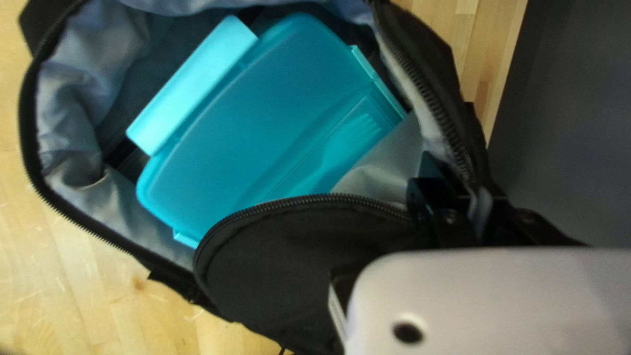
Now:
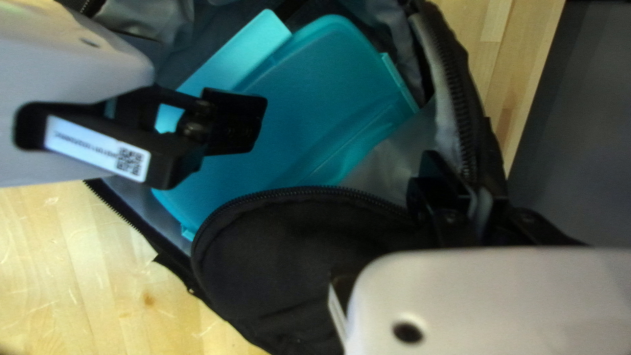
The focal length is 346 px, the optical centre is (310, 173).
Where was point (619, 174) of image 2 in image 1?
[591, 141]
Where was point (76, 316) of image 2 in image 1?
[65, 304]
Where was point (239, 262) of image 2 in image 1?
moved
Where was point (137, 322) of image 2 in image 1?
[128, 307]
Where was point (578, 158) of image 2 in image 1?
[552, 129]
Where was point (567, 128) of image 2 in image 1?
[541, 101]
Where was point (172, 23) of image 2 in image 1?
moved
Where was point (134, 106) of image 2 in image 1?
moved
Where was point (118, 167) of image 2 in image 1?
moved
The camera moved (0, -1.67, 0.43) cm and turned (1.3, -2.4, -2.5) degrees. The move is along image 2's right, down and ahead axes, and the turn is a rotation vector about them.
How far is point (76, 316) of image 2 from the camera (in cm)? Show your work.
Match in image 1: (65, 304)
Lens distortion: small
Corrected for the turn = (65, 304) rotated by (-1.3, 2.4, 2.5) degrees = (79, 299)
Disparity in y = 299 - 316 = -17 px
Pixels from centre = 299 - 173 = 126 px
Depth = (focal length × move down - pixels from centre × move ahead) / disparity = (346 × (-1.67) - 126 × 0.43) / (-17) = (-577.82 - 54.18) / (-17) = -632 / (-17) = 37.2 cm
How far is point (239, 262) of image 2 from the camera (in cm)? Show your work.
Match in image 1: it moved, so can't triangulate
Estimated depth ≈ 16.7 cm
